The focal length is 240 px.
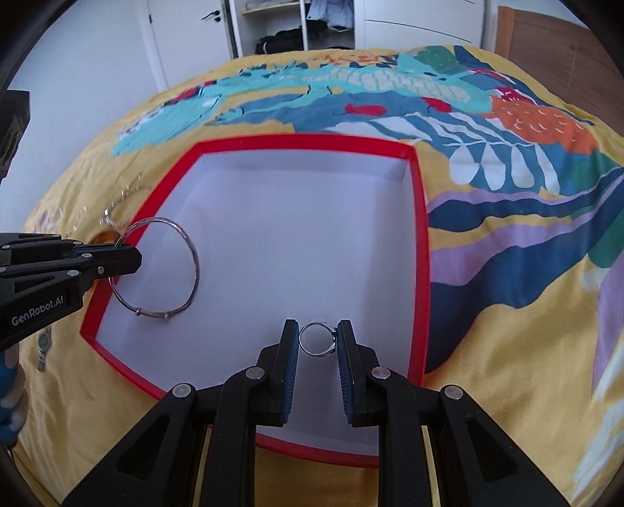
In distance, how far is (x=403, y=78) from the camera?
1.315 feet

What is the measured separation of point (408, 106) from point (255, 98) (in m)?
0.271

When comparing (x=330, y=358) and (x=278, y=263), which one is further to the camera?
(x=278, y=263)

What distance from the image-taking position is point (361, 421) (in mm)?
59

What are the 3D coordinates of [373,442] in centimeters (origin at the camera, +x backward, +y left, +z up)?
(-9.7, -2.9, -9.1)

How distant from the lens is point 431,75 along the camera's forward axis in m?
0.473

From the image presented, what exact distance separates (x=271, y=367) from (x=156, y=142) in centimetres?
44.0

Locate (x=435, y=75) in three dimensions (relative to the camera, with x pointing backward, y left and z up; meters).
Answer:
(-0.476, -0.348, 0.560)

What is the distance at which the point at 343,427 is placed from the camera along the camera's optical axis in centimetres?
10.4

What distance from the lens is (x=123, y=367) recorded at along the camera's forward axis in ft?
0.316

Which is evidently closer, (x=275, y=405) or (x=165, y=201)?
(x=275, y=405)

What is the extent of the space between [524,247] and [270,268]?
191 millimetres

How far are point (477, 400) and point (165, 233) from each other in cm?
25.1

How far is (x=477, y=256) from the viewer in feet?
0.460

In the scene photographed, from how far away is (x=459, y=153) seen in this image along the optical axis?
0.688ft

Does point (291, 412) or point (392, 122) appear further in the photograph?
point (392, 122)

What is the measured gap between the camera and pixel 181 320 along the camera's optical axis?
141mm

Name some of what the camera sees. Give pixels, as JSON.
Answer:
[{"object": "small silver ring", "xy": [312, 353]}, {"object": "bangle", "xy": [193, 265]}, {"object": "watch", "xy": [44, 344]}]
